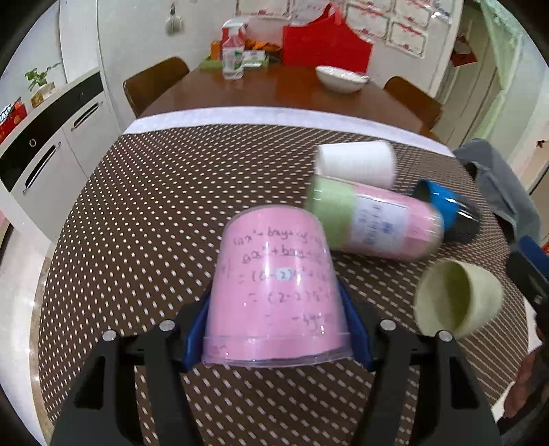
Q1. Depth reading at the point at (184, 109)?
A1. Seen from the camera, the point at (184, 109) lies at a depth of 38.3cm.

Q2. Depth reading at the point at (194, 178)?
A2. Seen from the camera, the point at (194, 178) lies at a depth of 25.6cm.

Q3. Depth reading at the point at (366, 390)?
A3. Seen from the camera, the point at (366, 390) lies at a depth of 13.3cm.

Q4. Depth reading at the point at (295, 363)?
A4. Seen from the camera, the point at (295, 363) lies at a depth of 6.2cm.

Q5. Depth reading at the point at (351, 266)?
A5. Seen from the camera, the point at (351, 266) lies at a depth of 20.3cm.

